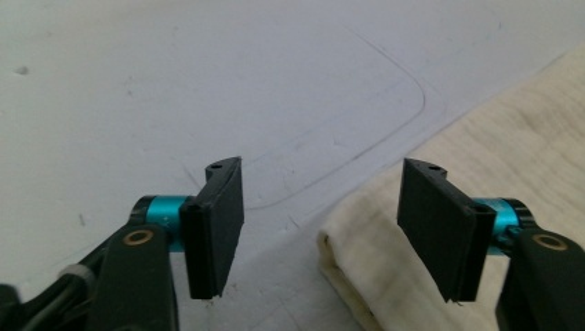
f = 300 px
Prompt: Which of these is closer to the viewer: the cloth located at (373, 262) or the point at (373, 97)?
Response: The cloth located at (373, 262).

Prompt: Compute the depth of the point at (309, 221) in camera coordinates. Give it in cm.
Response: 12.5 cm.

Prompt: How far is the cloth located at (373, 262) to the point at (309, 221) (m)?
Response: 0.036 m.

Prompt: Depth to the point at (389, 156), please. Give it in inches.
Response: 5.9 in.

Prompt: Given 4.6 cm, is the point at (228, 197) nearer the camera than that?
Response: No.

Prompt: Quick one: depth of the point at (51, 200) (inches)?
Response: 4.7 in.

